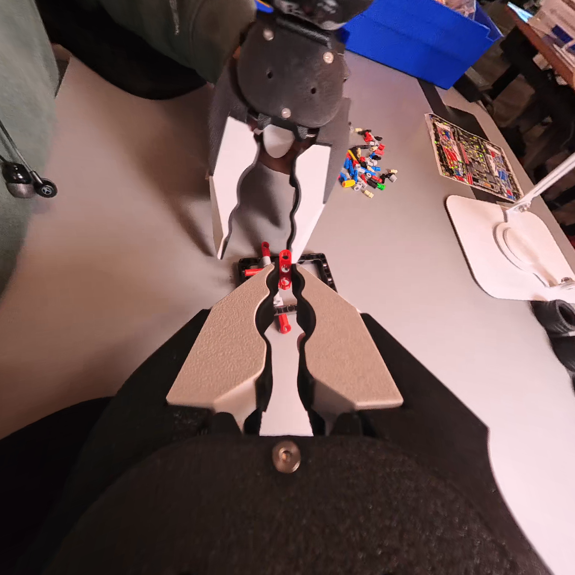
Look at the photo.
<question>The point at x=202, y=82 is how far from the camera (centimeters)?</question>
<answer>It's 29.8 cm away.</answer>
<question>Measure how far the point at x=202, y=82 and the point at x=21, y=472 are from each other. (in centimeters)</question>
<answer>Looks like 39.0 cm.</answer>
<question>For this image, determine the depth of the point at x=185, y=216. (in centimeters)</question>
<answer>Looks like 22.5 cm.</answer>
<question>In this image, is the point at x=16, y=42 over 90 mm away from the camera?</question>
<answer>yep</answer>
